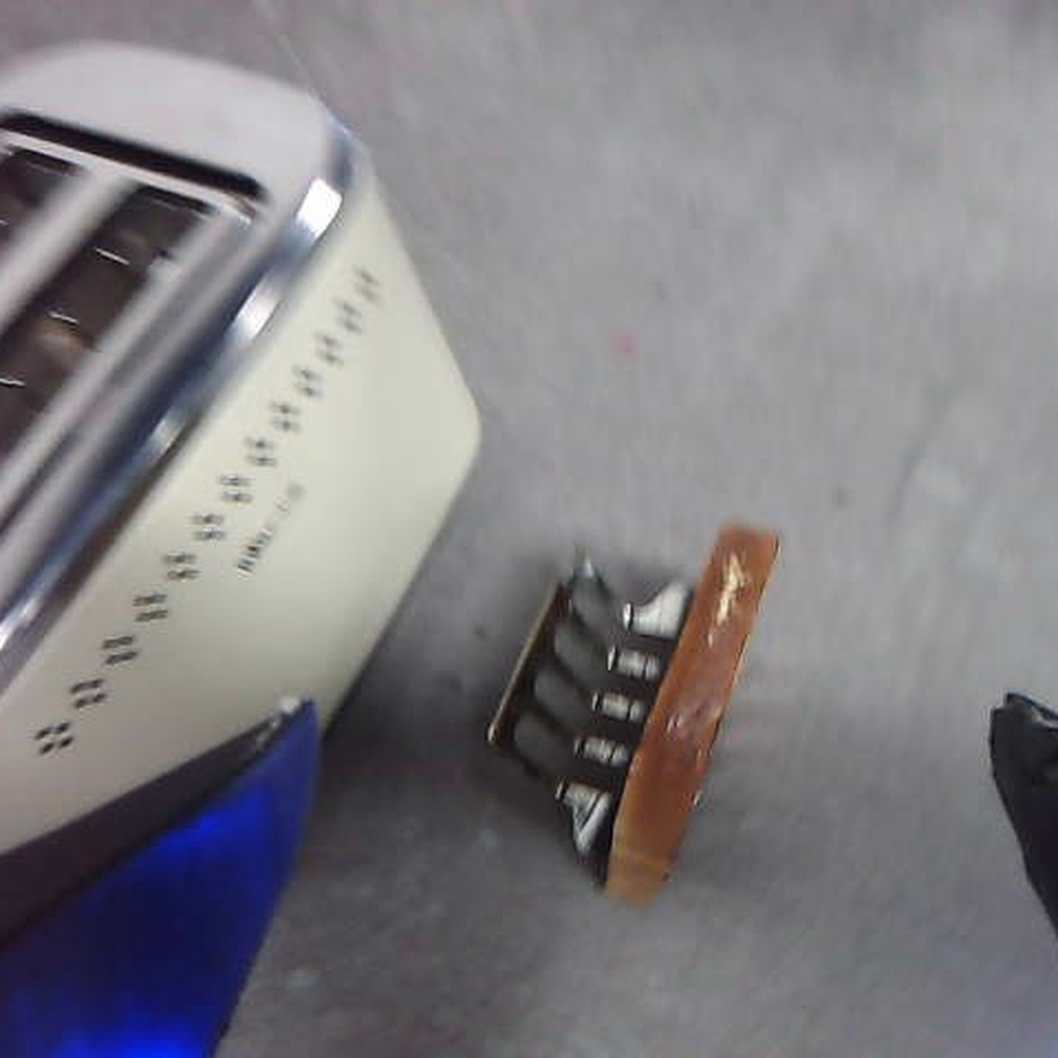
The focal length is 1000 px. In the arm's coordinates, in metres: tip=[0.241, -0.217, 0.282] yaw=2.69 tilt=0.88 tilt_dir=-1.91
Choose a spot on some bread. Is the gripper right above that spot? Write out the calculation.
Bread: at (688, 706)
Where the gripper would land: (771, 986)
Error right in the picture: about -0.013 m
Error up in the picture: about 0.056 m
Picture right, in the arm's axes = (cos(yaw), sin(yaw)) = (cos(2.69), sin(2.69)) = (-0.900, 0.436)
Picture up, in the arm's axes = (-sin(yaw), cos(yaw)) = (-0.436, -0.900)
Move = error right * picture right + error up * picture up = -0.013 * (-0.900, 0.436) + 0.056 * (-0.436, -0.900) = (-0.013, -0.056) m
New position = tip + move = (0.241, -0.217) + (-0.013, -0.056) = (0.228, -0.273) m
Length of the move = sqrt((-0.013)^2 + (-0.056)^2) = 0.057 m
Lined up (within 0.02 m)? 0.057 >= 0.02, so no
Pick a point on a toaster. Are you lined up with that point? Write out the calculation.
Toaster: at (184, 505)
Where the gripper would land: (771, 986)
Error right in the picture: about -0.149 m
Error up in the picture: about 0.109 m
Picture right, in the arm's axes = (cos(yaw), sin(yaw)) = (cos(2.69), sin(2.69)) = (-0.900, 0.436)
Picture up, in the arm's axes = (-sin(yaw), cos(yaw)) = (-0.436, -0.900)
Move = error right * picture right + error up * picture up = -0.149 * (-0.900, 0.436) + 0.109 * (-0.436, -0.900) = (0.087, -0.163) m
New position = tip + move = (0.241, -0.217) + (0.087, -0.163) = (0.328, -0.380) m
Length of the move = sqrt(0.087^2 + (-0.163)^2) = 0.185 m
Lined up (within 0.02 m)? 0.185 >= 0.02, so no
